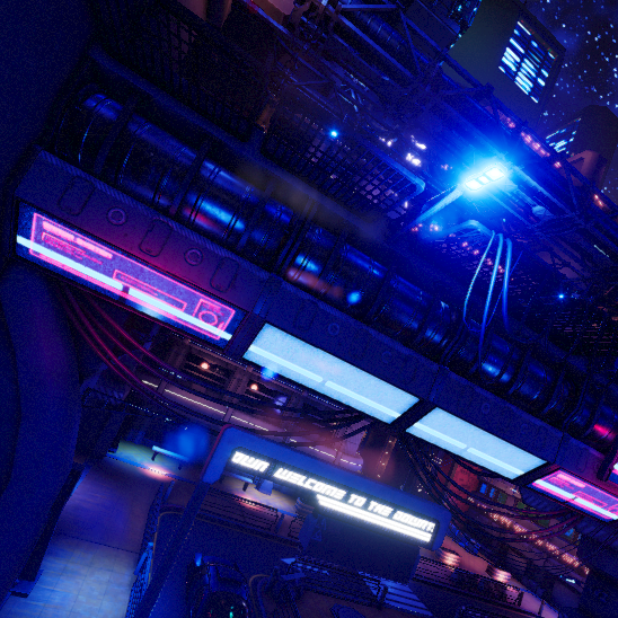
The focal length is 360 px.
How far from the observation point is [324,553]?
655 cm

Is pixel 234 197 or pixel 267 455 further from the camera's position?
pixel 234 197

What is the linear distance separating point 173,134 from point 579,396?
13354 millimetres

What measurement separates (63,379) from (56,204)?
3868mm

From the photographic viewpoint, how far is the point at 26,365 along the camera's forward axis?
7.82m

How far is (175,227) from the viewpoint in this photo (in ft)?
24.6

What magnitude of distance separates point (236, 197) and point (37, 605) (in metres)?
12.2

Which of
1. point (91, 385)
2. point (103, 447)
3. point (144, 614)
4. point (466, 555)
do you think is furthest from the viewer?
point (466, 555)

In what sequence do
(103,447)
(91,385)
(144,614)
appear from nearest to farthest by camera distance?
(144,614), (91,385), (103,447)

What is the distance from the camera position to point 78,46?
678cm

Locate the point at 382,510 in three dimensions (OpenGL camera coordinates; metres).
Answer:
(1.50, -4.09, -7.05)

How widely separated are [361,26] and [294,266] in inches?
475

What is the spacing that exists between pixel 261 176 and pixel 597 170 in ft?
212

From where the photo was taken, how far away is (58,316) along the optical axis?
28.1 feet

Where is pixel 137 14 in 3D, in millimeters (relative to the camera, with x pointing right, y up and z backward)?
(-2651, 4542, -5940)

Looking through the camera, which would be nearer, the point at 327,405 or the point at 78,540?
the point at 78,540

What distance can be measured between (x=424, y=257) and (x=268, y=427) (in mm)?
21984

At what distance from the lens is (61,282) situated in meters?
7.81

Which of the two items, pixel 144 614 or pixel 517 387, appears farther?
pixel 517 387

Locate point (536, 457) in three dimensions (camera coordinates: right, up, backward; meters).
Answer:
(6.80, -4.45, -10.37)

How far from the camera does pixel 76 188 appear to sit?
6.99 metres

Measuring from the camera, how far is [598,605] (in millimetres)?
16155

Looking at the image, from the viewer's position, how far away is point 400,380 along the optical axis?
350 inches
